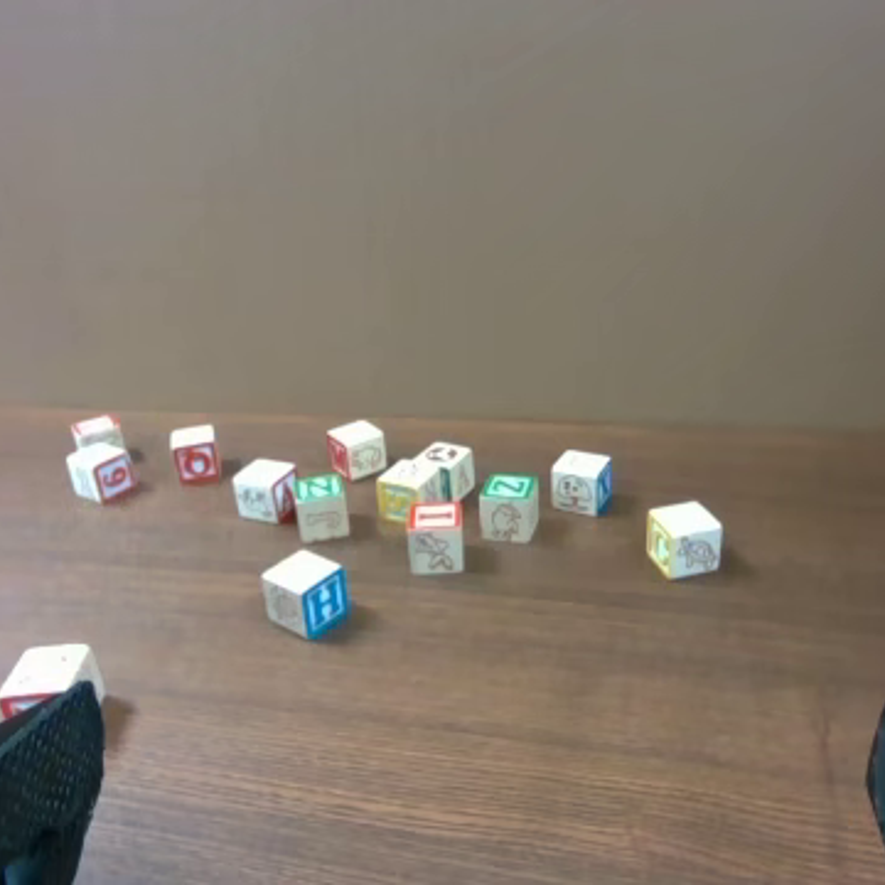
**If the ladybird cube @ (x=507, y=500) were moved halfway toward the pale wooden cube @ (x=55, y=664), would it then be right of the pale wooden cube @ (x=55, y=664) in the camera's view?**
yes

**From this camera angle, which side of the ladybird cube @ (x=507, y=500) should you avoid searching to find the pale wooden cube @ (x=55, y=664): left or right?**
right

